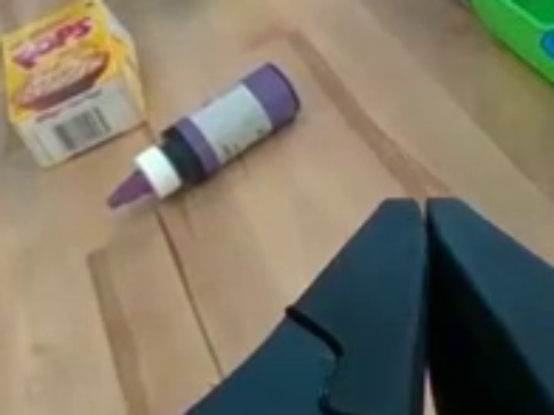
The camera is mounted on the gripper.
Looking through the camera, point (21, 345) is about 48 cm away.
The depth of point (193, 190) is 53 cm.
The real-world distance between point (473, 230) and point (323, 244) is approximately 37 cm.
